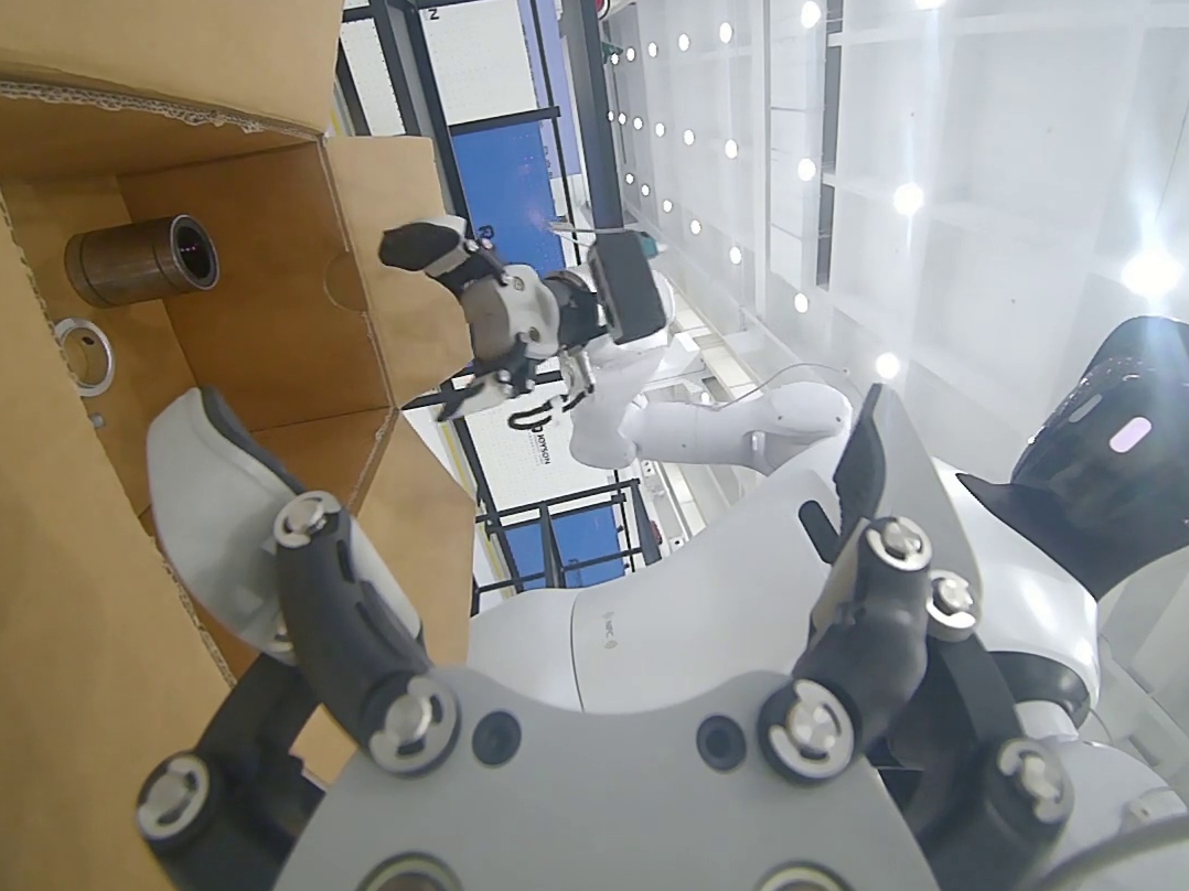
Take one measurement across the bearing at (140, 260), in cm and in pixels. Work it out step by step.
Actual span ≈ 5.0 cm
Edge pixels: (133, 222), (149, 300)
Apparent span = sqrt((149 - 133)^2 + (300 - 222)^2) = 80 px
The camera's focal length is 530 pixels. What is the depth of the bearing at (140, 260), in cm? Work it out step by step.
Distance = focal length * actual span / apparent span = 530 * 5.0 / 80 = 33.1 cm
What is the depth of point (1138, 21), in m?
3.115
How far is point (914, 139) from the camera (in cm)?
489.3
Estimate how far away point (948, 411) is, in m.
5.112
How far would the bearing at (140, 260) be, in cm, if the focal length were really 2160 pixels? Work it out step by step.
Distance = focal length * actual span / apparent span = 2160 * 5.0 / 80 = 135.0 cm
